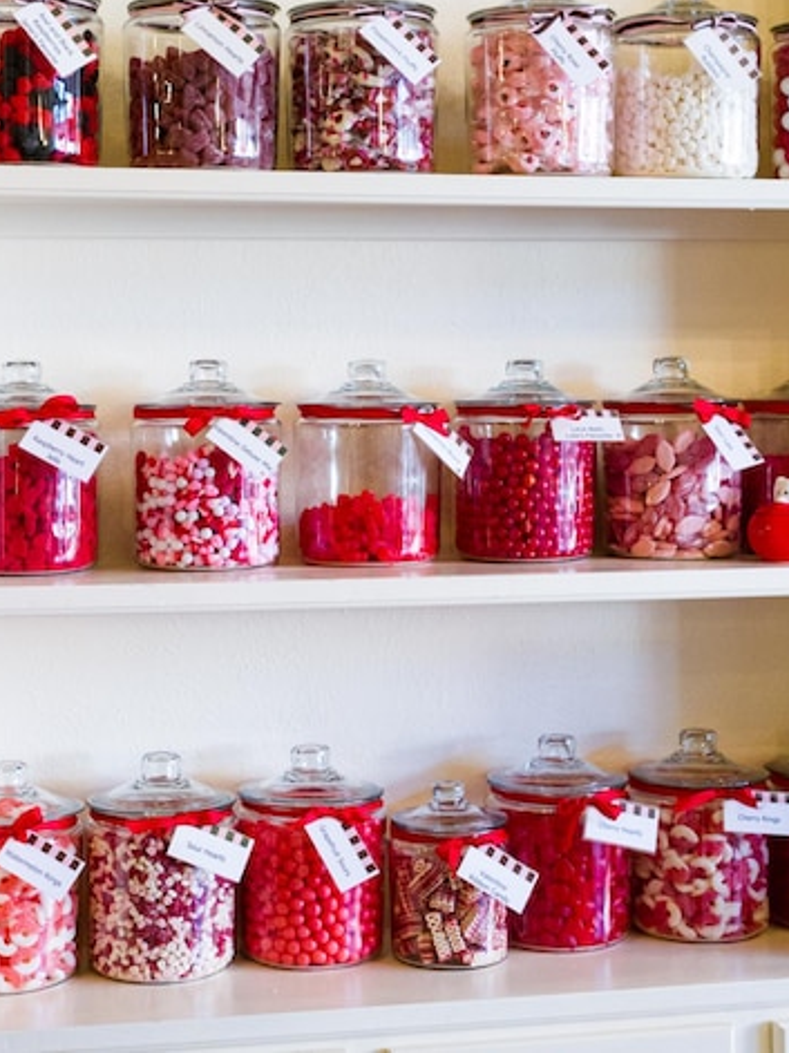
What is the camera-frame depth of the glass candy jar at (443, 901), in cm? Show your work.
Edge pixels: (446, 782), (449, 968)
Real size parallel to the image plane ≈ 18.8 cm
Size in the image = sqrt((449 - 446)^2 + (968 - 782)^2) = 186 px
Focal length ≈ 1820 px
Distance = focal length * real size / size in the image = 1820 * 18.8 / 186 = 184.0 cm
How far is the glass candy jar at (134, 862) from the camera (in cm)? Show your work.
Edge pixels: (161, 750), (160, 984)
Real size parallel to the image plane ≈ 23.1 cm
Size in the image = sqrt((161 - 160)^2 + (984 - 750)^2) = 234 px
Distance = focal length * real size / size in the image = 1820 * 23.1 / 234 = 179.7 cm
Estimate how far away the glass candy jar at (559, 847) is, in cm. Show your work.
Edge pixels: (548, 734), (579, 951)
Real size parallel to the image plane ≈ 22.8 cm
Size in the image = sqrt((579 - 548)^2 + (951 - 734)^2) = 219 px
Distance = focal length * real size / size in the image = 1820 * 22.8 / 219 = 189.5 cm
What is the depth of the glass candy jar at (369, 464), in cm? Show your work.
Edge pixels: (369, 361), (369, 565)
Real size parallel to the image plane ≈ 21.2 cm
Size in the image = 565 - 361 = 204 px
Distance = focal length * real size / size in the image = 1820 * 21.2 / 204 = 189.1 cm
